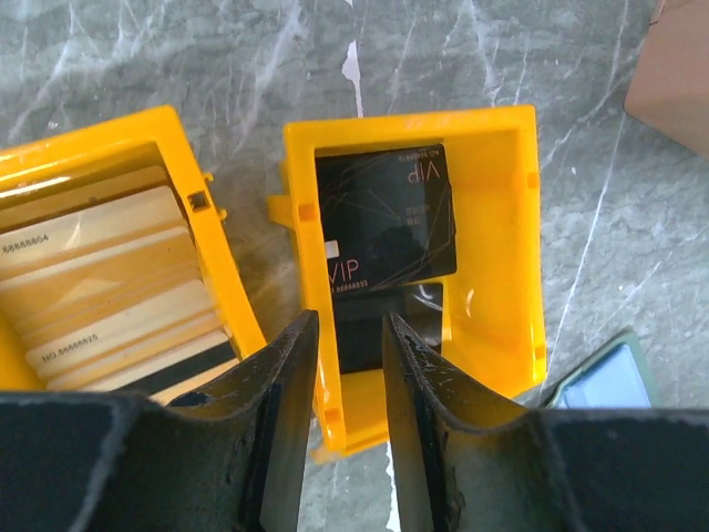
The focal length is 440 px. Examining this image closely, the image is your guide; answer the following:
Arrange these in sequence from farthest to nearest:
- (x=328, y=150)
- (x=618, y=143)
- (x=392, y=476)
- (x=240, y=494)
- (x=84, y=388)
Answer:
(x=618, y=143) > (x=392, y=476) > (x=84, y=388) > (x=328, y=150) > (x=240, y=494)

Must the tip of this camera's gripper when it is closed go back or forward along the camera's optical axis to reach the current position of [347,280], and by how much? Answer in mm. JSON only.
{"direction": "forward", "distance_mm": 83}

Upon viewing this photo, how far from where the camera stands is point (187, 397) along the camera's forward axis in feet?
0.25

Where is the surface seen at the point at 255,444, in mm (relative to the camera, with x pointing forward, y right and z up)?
(59, -13, -24)

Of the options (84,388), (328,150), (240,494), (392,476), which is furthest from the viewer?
(392,476)

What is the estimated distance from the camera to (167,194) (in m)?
0.20

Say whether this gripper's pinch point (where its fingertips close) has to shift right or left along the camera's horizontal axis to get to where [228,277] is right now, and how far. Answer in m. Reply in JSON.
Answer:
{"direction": "left", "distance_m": 0.049}

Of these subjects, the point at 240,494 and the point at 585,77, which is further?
the point at 585,77

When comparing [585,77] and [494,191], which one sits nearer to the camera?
[494,191]

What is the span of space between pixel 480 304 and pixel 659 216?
208mm

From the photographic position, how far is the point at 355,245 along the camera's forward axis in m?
0.23

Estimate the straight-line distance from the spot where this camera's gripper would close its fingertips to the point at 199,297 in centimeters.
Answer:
10.5

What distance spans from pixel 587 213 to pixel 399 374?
292 millimetres

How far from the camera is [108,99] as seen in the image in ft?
0.69

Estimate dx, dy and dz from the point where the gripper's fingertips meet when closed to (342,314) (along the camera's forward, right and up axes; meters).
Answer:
(0.115, -0.008, -0.009)

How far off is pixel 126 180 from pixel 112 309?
2.42 inches

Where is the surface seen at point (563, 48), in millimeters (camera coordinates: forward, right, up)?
(293, 144, 151)

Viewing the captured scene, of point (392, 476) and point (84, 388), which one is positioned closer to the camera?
point (84, 388)

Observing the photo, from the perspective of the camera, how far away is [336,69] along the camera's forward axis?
0.801 ft

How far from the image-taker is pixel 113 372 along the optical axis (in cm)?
20.9

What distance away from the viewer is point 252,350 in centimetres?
17.3

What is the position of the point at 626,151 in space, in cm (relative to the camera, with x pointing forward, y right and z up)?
(32.6, 20.8, 8.9)

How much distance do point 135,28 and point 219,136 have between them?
0.06 meters

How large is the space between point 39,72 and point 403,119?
170 millimetres

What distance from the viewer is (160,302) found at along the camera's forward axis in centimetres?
21.2

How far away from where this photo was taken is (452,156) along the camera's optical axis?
244mm

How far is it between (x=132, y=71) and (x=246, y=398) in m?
0.20
